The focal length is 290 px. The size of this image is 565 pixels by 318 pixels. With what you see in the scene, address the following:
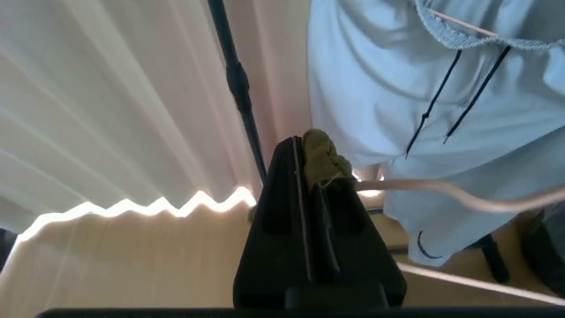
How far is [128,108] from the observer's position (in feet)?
2.61

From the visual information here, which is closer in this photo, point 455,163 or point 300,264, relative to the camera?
point 300,264

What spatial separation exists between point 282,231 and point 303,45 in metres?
0.60

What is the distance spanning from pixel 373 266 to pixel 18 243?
69.65 inches

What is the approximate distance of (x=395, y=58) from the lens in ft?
1.56

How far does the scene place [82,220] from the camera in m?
1.35

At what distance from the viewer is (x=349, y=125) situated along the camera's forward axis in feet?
1.97

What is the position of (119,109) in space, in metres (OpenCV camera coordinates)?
(-0.428, -0.138, 0.789)

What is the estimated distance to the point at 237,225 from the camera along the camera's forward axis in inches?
48.90

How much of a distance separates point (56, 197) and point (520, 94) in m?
1.41

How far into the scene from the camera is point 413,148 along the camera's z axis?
51.9 centimetres

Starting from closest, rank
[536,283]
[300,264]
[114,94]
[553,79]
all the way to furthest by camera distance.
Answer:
[300,264], [553,79], [114,94], [536,283]

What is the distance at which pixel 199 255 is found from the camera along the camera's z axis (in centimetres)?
119.8

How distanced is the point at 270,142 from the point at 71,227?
1.05m

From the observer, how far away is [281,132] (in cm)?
98.0

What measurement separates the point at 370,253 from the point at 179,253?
1.27 metres

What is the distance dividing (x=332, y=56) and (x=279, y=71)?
21.3 cm

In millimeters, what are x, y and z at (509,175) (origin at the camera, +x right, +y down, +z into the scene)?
(350, 24, 431)

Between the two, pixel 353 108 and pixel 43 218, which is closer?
pixel 353 108

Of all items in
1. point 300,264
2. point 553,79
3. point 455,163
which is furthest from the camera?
point 455,163

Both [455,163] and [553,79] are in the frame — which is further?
[455,163]

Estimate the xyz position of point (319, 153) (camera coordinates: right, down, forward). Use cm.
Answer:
(1.6, -0.2, 11.2)

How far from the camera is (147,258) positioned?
1223 millimetres
